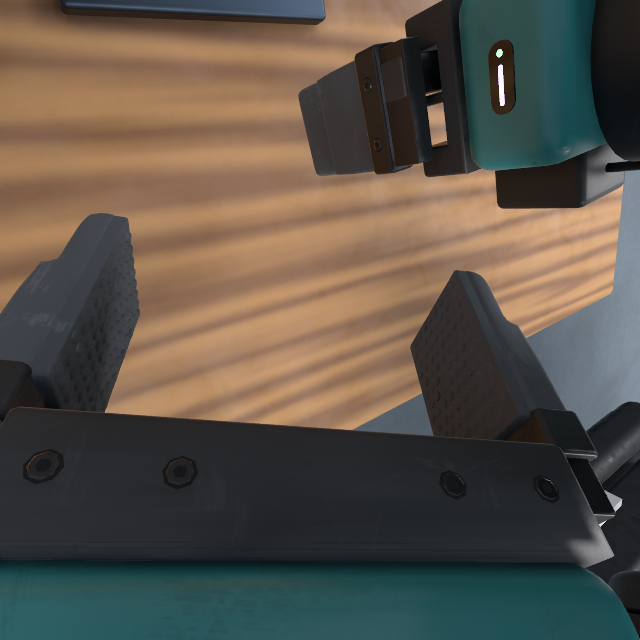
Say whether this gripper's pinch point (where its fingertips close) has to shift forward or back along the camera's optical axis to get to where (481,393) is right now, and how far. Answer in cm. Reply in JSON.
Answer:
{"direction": "back", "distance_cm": 2.6}

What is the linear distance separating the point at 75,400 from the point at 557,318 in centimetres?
59.1

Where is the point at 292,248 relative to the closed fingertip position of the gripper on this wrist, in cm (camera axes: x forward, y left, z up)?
(18.4, 1.3, 4.6)

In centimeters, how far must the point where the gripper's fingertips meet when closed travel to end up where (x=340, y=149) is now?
7.8

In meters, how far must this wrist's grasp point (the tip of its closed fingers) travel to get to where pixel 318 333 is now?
0.215

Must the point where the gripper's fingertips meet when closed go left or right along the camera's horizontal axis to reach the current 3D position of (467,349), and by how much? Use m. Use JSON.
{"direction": "right", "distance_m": 0.050}

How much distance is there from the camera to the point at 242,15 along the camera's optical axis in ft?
0.818

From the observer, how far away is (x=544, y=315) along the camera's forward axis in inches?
20.80

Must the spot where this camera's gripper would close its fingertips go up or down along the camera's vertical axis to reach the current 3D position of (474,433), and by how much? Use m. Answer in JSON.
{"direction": "down", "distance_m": 0.039}

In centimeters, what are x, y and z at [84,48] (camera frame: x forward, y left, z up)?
(22.2, 12.8, 14.7)

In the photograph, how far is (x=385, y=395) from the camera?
1.327 feet

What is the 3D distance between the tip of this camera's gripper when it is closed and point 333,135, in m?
0.083

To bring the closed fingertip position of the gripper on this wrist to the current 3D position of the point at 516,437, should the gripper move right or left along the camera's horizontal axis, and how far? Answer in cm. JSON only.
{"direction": "right", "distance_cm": 5.5}

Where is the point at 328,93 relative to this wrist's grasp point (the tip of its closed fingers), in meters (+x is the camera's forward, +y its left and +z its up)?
(0.035, -0.012, 0.083)

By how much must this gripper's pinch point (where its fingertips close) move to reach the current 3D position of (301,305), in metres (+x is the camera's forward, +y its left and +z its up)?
(0.199, 0.006, 0.003)

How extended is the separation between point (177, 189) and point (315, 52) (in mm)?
141

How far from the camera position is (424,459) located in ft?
0.227

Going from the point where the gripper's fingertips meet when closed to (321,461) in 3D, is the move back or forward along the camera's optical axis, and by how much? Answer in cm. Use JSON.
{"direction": "back", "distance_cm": 6.6}

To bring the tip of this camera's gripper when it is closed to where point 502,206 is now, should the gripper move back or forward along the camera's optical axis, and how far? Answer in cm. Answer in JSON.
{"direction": "forward", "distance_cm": 4.1}

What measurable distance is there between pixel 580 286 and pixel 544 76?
1.772 feet
